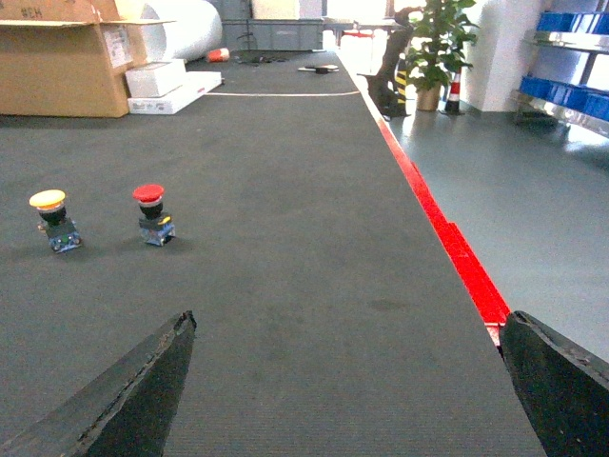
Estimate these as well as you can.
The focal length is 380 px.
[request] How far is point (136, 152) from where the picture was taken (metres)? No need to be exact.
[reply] 0.86 metres.
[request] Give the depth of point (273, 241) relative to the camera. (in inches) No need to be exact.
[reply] 21 inches.
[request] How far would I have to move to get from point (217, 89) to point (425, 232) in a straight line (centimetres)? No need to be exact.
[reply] 122 centimetres.
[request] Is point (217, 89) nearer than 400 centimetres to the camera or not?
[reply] Yes.
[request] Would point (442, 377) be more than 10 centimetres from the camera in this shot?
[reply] Yes.
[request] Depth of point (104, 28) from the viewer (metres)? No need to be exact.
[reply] 1.01 metres.
